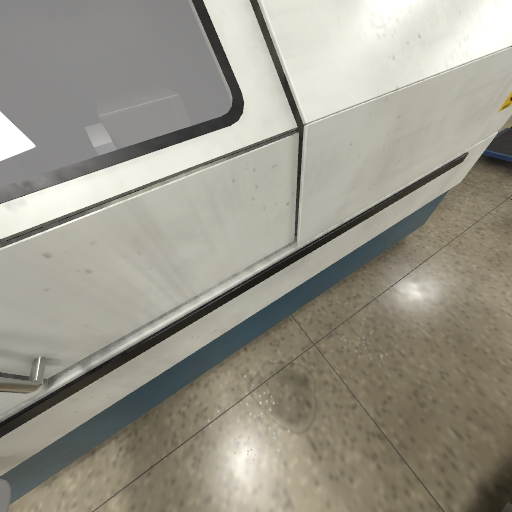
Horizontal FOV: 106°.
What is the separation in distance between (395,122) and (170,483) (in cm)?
172.4

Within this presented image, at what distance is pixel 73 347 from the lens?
1.578 ft

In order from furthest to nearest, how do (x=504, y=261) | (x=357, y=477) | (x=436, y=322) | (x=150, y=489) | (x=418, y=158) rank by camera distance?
1. (x=504, y=261)
2. (x=436, y=322)
3. (x=150, y=489)
4. (x=357, y=477)
5. (x=418, y=158)

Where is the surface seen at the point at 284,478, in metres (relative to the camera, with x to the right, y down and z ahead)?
(0.132, 1.027, 0.880)

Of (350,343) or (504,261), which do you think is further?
(504,261)

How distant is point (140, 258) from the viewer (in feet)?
1.39

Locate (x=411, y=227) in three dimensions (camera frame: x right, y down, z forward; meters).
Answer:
(1.163, -0.213, 1.425)

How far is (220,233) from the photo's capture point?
497 millimetres

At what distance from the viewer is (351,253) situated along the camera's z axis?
1102mm

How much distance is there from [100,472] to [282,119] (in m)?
1.72

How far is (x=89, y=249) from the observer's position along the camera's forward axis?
14.02 inches

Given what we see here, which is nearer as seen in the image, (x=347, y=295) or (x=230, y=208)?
(x=230, y=208)

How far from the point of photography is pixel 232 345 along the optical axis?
1037 mm

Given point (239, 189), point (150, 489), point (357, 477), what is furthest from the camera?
point (150, 489)

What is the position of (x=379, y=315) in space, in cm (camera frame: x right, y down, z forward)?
(83.0, 40.0, 128.1)

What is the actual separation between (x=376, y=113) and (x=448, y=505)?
4.905 ft

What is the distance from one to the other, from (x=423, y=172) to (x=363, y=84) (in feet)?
2.19

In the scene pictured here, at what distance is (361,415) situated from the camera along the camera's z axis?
0.98 meters

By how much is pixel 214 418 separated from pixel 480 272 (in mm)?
2040

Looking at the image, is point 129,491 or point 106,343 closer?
point 106,343

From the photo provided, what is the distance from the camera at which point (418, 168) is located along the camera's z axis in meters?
0.81

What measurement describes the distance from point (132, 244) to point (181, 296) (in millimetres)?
233

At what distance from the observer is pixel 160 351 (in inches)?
26.07
